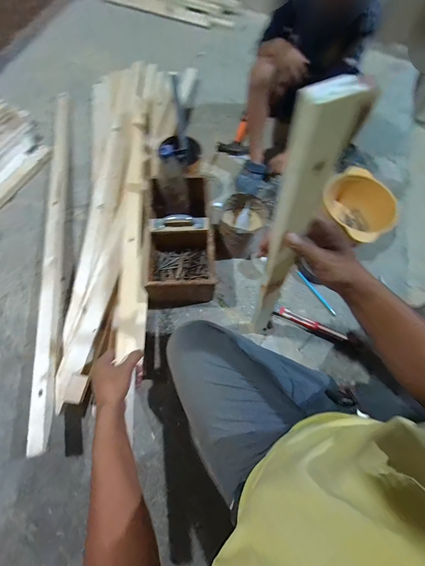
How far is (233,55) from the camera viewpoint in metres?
1.20

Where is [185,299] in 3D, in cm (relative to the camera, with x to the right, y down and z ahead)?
(-6.8, 4.2, 63.8)

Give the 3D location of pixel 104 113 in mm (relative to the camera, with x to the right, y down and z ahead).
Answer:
(-418, -655, 964)

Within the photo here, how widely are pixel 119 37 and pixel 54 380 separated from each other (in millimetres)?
1541

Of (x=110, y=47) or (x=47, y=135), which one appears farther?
(x=110, y=47)

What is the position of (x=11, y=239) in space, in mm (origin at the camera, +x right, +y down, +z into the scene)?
(-608, -132, 756)

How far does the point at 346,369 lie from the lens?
2.160 ft

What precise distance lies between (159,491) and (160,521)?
51mm

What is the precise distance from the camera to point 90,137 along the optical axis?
0.92 meters

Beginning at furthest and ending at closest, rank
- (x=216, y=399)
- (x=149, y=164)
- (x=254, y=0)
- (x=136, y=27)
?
(x=136, y=27), (x=254, y=0), (x=149, y=164), (x=216, y=399)

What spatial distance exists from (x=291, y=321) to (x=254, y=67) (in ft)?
2.35

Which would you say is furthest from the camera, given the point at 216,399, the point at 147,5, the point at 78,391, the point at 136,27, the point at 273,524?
the point at 147,5

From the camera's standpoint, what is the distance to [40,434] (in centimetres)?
50.2

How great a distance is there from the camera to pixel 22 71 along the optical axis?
112.9 centimetres

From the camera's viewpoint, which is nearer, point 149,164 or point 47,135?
point 149,164

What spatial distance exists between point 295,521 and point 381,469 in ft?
0.27

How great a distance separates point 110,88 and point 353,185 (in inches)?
39.58

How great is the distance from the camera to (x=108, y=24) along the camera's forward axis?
3.844ft

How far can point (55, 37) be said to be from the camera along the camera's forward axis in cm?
116.4

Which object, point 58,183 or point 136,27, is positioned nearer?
point 58,183

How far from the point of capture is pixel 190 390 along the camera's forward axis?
0.49 meters

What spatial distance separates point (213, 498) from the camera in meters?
0.55

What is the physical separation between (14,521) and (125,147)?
1.00 metres
